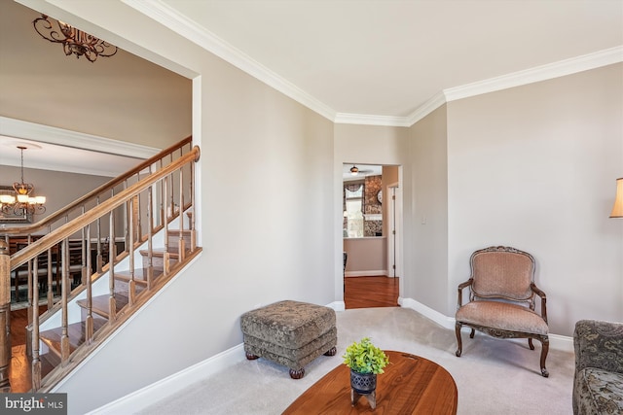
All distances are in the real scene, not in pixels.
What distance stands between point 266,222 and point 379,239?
465 cm

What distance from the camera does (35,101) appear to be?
3201 millimetres

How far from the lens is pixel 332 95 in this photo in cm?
382

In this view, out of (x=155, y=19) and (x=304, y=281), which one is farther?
(x=304, y=281)

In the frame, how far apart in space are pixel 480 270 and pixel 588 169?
4.56ft

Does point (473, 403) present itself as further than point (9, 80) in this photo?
No

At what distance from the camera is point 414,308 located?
14.4 feet

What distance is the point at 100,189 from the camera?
2980 millimetres

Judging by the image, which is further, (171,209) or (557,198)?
(171,209)

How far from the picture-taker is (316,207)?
4066mm

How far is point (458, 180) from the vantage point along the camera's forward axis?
3.62 metres

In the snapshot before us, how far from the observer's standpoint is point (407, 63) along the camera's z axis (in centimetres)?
307

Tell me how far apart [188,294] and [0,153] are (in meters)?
6.52

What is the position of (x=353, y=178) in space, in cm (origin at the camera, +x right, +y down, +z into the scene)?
(118, -81, 858)

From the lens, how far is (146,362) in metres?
2.13

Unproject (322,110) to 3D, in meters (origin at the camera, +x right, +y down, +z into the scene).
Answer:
(0.15, -1.30, 4.12)

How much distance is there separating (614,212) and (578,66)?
1.53m

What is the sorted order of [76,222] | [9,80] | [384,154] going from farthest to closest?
1. [384,154]
2. [9,80]
3. [76,222]

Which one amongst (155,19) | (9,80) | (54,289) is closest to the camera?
(155,19)

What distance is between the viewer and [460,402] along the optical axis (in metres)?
2.15

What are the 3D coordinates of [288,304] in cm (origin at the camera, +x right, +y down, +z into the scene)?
(-23, 98, 311)

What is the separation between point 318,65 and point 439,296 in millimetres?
3060

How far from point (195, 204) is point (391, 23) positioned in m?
2.16
